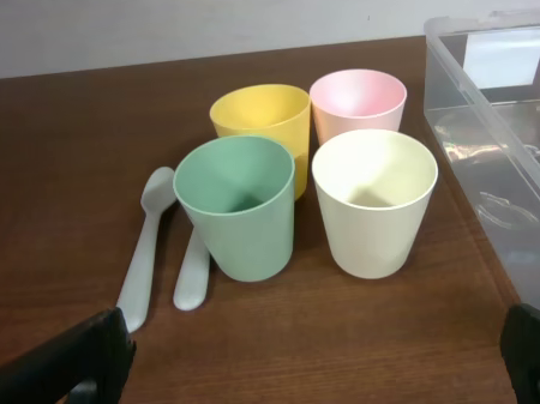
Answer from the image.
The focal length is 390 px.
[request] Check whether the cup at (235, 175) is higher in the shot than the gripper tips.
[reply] Yes.
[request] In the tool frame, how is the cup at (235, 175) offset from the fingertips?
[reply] Move the gripper 6.0 cm to the left, 4.2 cm down and 18.4 cm forward.
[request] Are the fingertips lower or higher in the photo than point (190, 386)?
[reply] The fingertips are higher in the photo.
